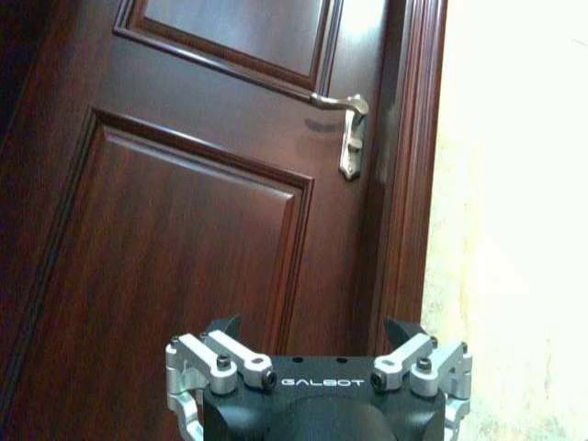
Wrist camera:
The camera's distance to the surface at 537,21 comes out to 63.9 centimeters.
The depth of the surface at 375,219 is 55.9 centimeters.
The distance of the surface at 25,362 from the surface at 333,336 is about 52.5 centimeters.
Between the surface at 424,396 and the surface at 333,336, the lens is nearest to the surface at 424,396.
